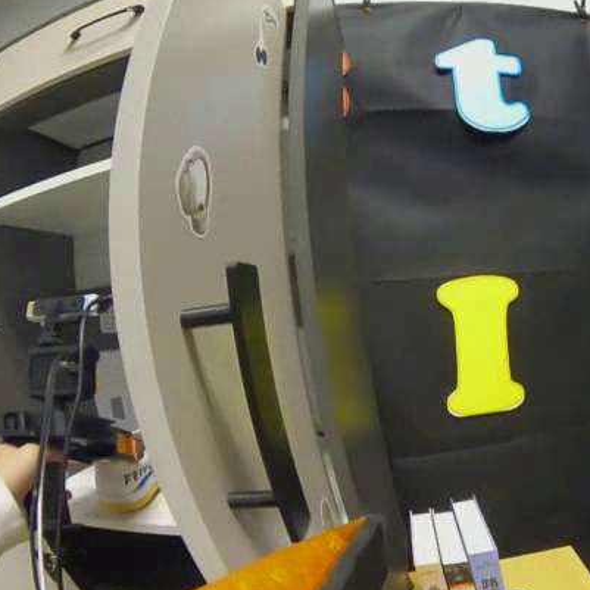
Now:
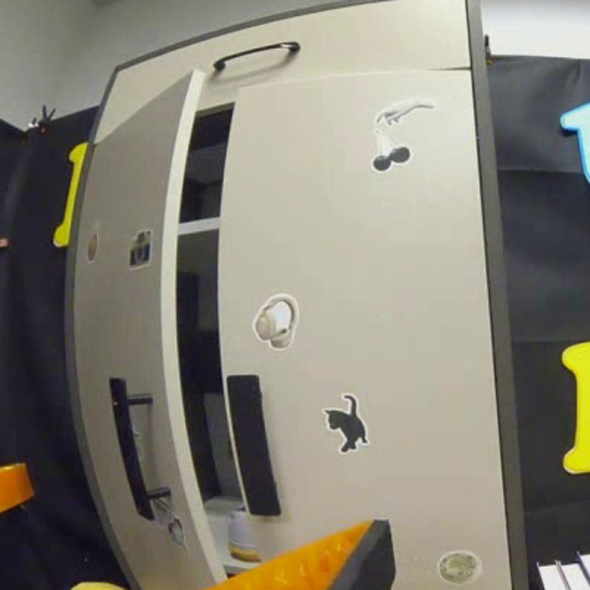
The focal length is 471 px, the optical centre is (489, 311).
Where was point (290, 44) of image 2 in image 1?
[135, 7]
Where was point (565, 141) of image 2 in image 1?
[439, 80]
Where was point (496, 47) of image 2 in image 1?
out of view
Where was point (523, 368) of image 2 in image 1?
[397, 310]
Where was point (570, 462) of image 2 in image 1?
[453, 405]
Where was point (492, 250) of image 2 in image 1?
[292, 176]
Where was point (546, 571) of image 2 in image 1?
[417, 521]
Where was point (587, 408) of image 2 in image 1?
[468, 347]
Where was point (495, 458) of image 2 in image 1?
[305, 389]
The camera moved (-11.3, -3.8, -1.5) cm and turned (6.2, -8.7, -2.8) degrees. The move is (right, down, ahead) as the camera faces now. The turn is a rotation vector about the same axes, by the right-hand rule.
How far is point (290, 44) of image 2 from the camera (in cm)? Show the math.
In image 1: (135, 7)
Lens distortion: too large to triangulate
Estimated depth ≈ 43.4 cm
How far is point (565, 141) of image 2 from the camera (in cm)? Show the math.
In image 1: (439, 80)
Lens distortion: too large to triangulate
Estimated depth ≈ 100.8 cm
